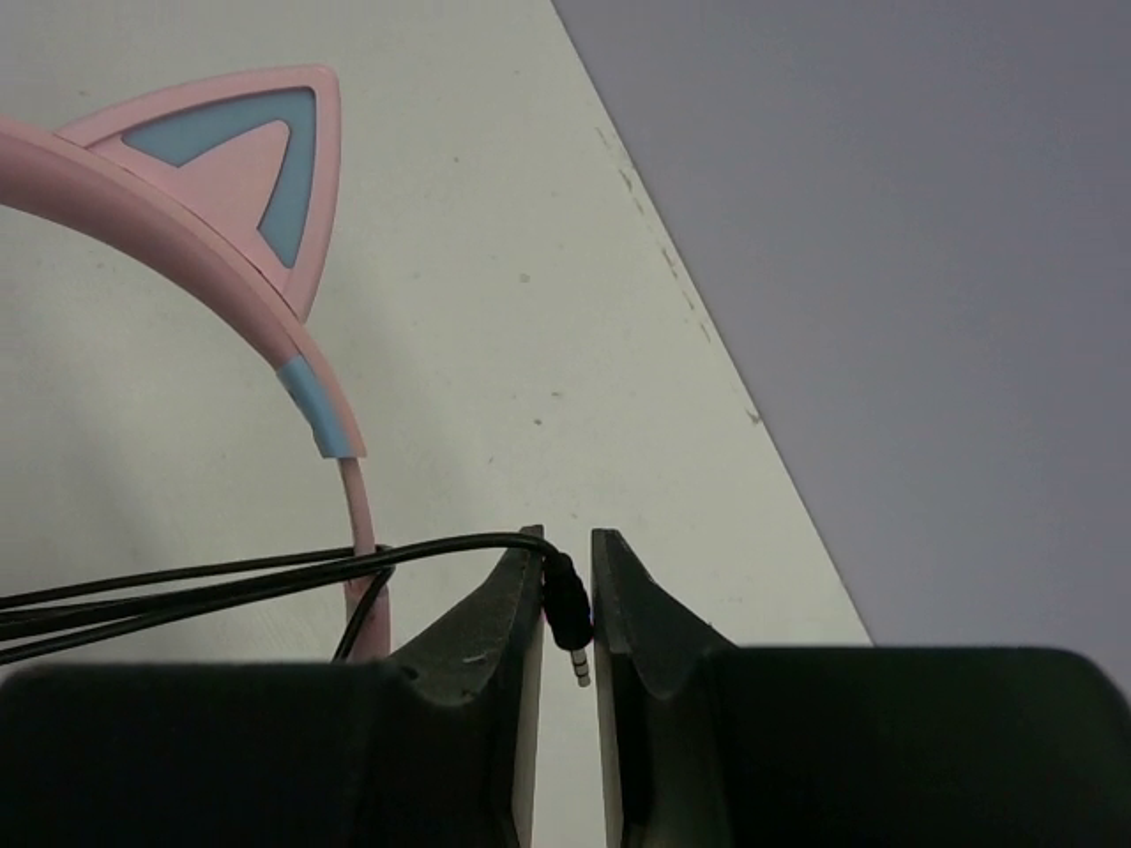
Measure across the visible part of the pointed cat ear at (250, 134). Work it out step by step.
Actual span ~ 3.6 cm
Edge pixels: (193, 210), (302, 67)
Span in pixels = sqrt((302 - 193)**2 + (210 - 67)**2) = 180 px
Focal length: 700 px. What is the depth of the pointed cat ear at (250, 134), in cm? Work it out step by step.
Depth = focal length * actual span / span in pixels = 700 * 3.6 / 180 = 14.0 cm
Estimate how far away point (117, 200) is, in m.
0.12
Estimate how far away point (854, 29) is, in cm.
42.8
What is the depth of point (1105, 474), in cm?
42.9
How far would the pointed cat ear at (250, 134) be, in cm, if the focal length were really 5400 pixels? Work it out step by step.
Depth = focal length * actual span / span in pixels = 5400 * 3.6 / 180 = 108.0 cm
